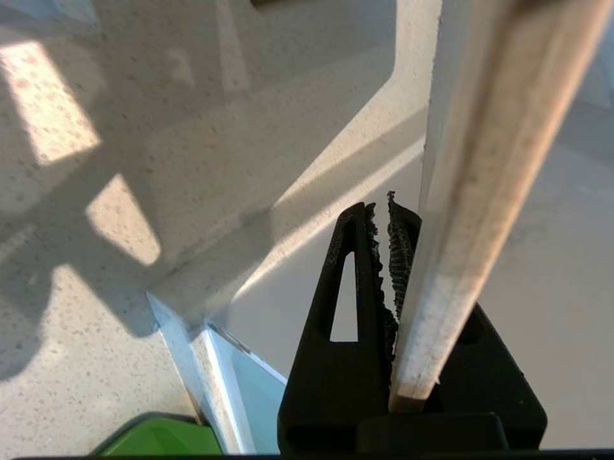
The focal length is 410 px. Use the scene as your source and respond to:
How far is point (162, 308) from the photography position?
304 mm

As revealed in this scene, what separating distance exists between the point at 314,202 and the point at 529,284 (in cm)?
20.2

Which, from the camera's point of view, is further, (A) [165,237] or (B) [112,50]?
(A) [165,237]

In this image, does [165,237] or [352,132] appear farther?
[352,132]

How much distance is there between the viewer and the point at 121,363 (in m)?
0.316

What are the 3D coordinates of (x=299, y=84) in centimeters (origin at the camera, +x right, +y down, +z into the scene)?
(-0.7, -12.1, 34.3)

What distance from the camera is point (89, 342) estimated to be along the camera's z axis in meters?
0.289

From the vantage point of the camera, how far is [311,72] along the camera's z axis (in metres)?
0.348

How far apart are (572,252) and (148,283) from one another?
35.1 cm

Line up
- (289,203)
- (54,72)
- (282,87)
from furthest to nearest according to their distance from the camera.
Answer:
(289,203) > (282,87) > (54,72)

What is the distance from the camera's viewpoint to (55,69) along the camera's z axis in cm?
21.5

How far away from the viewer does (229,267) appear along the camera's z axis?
33.4 cm

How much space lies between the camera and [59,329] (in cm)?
27.1

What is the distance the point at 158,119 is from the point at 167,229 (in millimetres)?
78

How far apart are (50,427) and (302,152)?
0.922 ft

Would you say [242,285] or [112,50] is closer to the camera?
[112,50]

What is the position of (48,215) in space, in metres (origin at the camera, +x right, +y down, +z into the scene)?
(-0.143, -0.008, 0.240)

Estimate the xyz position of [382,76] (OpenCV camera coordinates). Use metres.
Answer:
(0.079, -0.162, 0.429)

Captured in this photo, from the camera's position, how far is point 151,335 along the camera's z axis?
32.7 centimetres

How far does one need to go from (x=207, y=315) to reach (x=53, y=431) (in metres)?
0.126

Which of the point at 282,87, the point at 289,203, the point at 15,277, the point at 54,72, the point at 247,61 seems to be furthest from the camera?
the point at 289,203

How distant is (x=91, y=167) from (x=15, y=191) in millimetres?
39

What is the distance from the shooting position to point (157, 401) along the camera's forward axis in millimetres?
358
